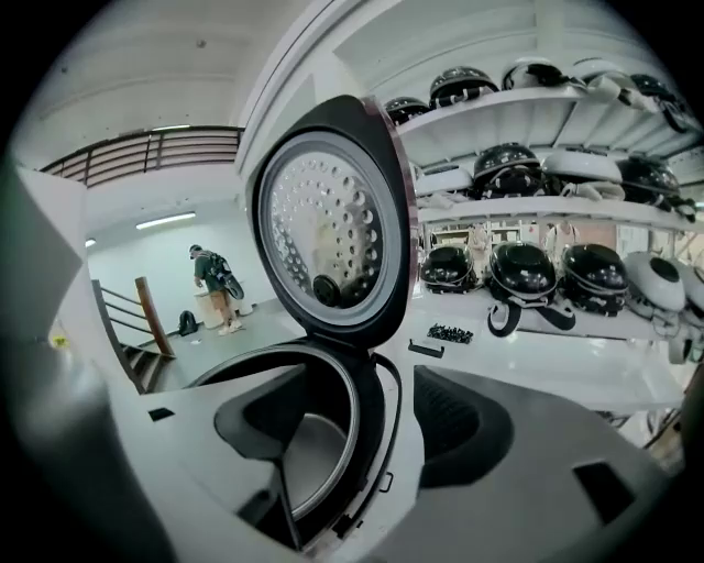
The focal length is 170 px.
Locate any lid and estimate the distance from the camera (cm).
(331, 220), 16.7 cm
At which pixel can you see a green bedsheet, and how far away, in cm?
can't see any green bedsheet
